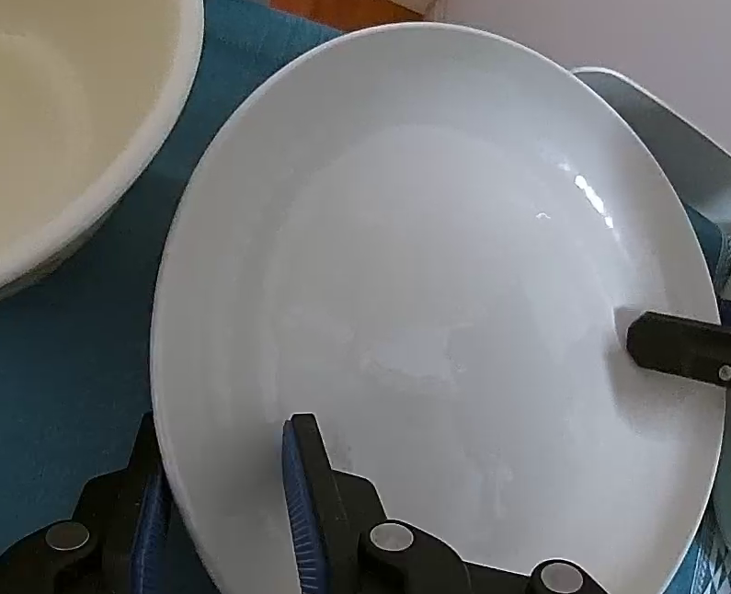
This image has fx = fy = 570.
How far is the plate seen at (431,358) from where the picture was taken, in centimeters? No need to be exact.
Maybe 16 cm.
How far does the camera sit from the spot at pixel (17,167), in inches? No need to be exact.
Its depth is about 5 in.
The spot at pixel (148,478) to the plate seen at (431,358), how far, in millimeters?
Estimated: 89 mm.
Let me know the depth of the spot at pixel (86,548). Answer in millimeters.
Close to 67 mm.
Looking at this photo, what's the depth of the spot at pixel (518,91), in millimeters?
Its depth is about 169 mm.
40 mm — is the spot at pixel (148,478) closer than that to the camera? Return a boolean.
False
